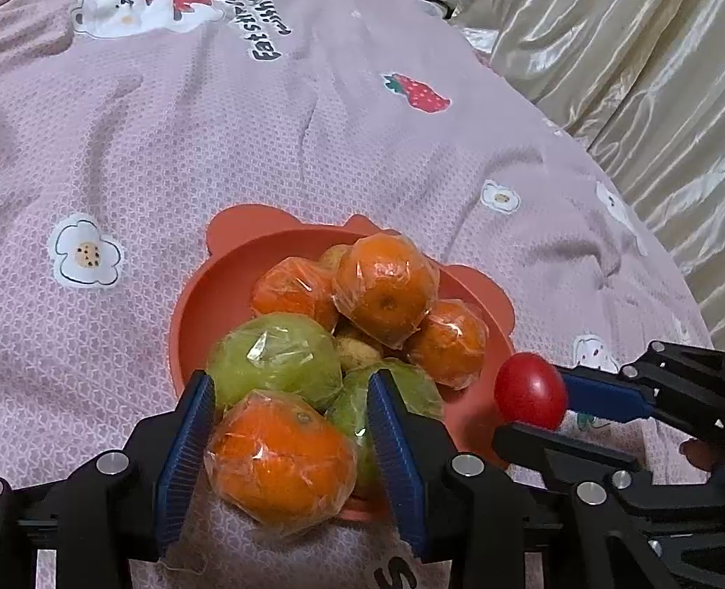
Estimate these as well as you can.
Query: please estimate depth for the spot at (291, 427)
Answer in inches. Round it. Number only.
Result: 4
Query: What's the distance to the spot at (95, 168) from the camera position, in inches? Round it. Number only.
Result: 7
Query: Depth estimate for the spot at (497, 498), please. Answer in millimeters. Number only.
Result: 72
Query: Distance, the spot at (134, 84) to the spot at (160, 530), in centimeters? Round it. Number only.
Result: 24
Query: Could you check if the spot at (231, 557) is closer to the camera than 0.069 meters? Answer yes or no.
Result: No
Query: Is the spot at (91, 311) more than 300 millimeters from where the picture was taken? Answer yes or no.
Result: No
